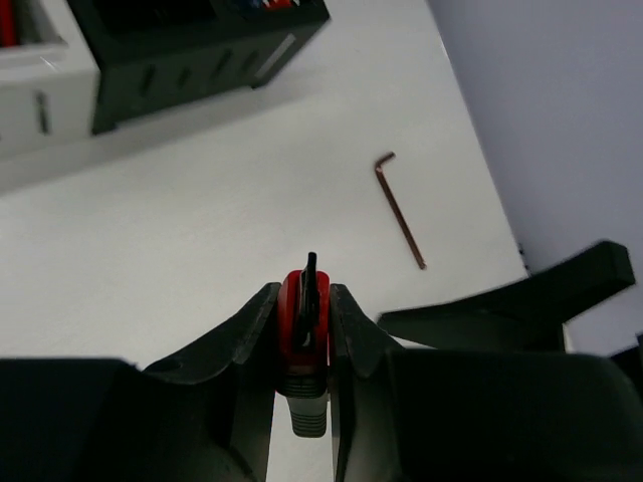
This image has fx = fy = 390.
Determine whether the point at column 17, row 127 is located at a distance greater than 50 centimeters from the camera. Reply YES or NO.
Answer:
NO
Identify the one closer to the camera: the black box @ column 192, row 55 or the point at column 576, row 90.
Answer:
the black box @ column 192, row 55
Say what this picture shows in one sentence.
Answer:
A black gripper is holding a red and black object over a white tabletop, with bins and a bent rod nearby.
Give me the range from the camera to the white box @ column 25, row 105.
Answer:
23.5 centimeters
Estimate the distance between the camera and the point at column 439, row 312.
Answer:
21.0 centimeters
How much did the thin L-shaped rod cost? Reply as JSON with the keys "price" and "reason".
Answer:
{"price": null, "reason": "The photo doesn't show what the rod cost."}
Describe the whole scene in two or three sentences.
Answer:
A black gripper holds a red and black object with a pale lower end above a white surface. A thin, dark L-shaped rod lies on the surface, and parts of a black bin and a white bin show at the upper left. A plain grey area lies beyond the edge of the surface on the right.
